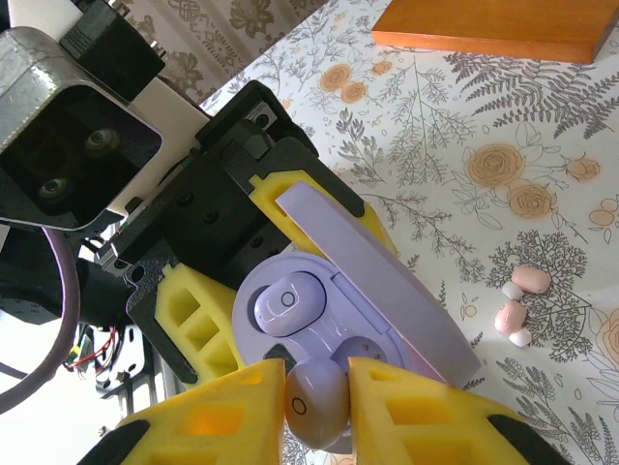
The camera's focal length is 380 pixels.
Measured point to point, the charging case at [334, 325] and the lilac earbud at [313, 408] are 2.5 cm apart.
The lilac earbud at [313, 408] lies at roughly 8.3 cm from the camera.
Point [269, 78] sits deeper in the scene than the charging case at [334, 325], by 38.7 cm.
